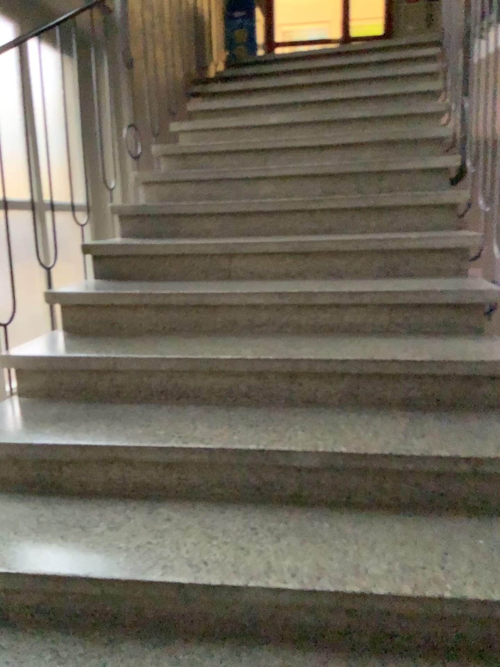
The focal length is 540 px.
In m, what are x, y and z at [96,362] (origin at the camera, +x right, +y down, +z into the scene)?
(-0.50, 0.12, 1.76)

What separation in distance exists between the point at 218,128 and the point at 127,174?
2.98 ft

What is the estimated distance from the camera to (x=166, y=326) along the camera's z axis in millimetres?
1974

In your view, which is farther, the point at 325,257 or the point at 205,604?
the point at 325,257

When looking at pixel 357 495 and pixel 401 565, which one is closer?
pixel 401 565

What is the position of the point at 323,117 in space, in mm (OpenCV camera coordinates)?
(458, -1293, 3363)

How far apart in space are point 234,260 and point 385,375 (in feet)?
2.99

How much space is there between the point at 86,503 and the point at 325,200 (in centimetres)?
172

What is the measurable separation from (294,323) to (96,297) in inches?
29.5

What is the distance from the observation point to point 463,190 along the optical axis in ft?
7.56

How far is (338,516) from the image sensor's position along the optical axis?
134 cm

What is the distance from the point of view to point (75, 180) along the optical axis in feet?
10.8

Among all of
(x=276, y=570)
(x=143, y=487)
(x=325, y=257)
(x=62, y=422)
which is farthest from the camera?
(x=325, y=257)

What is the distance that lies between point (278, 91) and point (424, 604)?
3.50 metres

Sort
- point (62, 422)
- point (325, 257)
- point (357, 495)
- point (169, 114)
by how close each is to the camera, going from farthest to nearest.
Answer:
point (169, 114) → point (325, 257) → point (62, 422) → point (357, 495)

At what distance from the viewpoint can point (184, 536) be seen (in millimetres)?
1273

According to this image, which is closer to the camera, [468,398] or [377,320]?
[468,398]

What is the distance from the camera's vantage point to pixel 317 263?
7.27ft

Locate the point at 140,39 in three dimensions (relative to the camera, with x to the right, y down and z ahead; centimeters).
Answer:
(-69, -182, 344)

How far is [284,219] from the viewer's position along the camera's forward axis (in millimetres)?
2463

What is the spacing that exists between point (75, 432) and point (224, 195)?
153 cm

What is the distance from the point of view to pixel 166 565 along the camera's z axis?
1174 millimetres

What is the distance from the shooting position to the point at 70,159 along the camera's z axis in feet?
10.8
